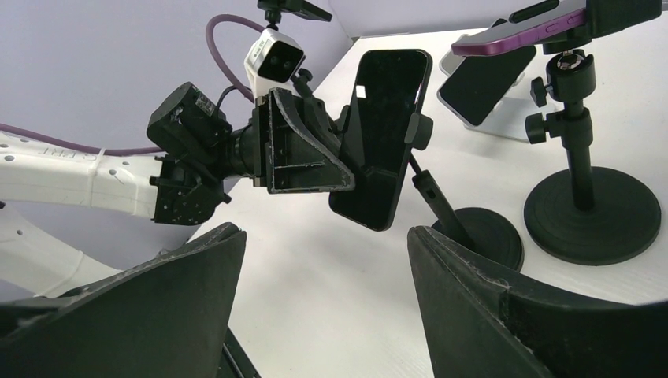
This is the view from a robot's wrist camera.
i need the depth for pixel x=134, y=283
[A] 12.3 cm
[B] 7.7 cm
B
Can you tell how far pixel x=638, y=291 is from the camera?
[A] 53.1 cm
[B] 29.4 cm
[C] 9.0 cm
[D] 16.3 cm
B
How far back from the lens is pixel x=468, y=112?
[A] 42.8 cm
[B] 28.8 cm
A
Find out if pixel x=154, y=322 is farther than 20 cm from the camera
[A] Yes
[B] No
B
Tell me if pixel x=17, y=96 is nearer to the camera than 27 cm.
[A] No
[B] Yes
A
